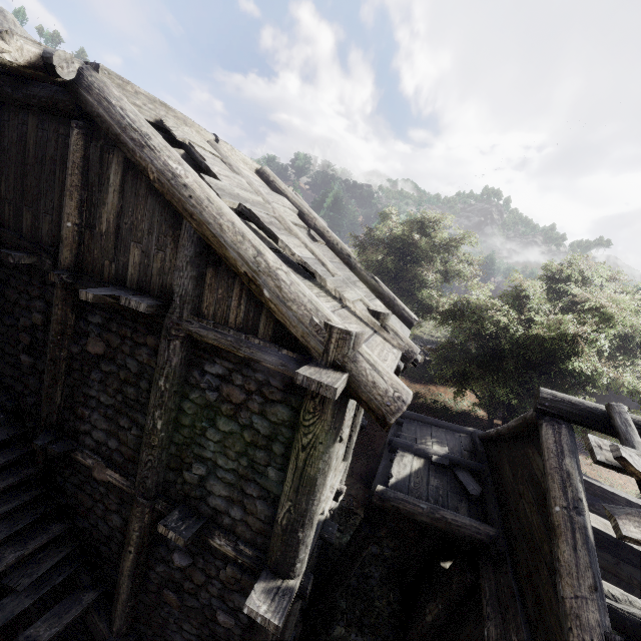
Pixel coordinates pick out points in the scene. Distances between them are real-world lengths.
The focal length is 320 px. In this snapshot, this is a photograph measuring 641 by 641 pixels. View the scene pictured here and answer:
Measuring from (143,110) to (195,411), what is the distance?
16.9ft

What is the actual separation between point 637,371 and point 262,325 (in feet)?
63.8

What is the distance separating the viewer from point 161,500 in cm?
495

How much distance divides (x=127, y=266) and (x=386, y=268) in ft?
49.5

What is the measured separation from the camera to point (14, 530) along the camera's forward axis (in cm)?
516

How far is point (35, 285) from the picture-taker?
5621 millimetres

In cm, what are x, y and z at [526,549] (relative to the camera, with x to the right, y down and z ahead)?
(319, 355, 497)

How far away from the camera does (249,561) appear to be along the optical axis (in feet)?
14.6

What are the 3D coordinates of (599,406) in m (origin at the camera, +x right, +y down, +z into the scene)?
(4.43, 1.36, 5.09)

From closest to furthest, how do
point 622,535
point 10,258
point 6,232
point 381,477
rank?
1. point 622,535
2. point 10,258
3. point 6,232
4. point 381,477

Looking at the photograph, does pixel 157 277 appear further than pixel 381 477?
No

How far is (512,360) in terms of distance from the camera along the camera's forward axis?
433 inches

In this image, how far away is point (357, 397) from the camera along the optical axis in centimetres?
378

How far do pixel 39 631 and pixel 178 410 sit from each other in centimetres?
400

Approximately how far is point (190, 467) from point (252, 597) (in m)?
1.85

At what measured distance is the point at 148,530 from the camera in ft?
16.5

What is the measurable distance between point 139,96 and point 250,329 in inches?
178

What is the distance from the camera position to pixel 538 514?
4.92m

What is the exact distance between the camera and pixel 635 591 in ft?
29.5

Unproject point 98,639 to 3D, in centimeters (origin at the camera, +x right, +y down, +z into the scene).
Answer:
(-383, 551, 553)

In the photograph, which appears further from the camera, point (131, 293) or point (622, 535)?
point (131, 293)

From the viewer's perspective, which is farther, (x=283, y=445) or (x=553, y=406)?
(x=553, y=406)

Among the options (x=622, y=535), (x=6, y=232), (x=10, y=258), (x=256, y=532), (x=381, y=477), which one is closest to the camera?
(x=622, y=535)
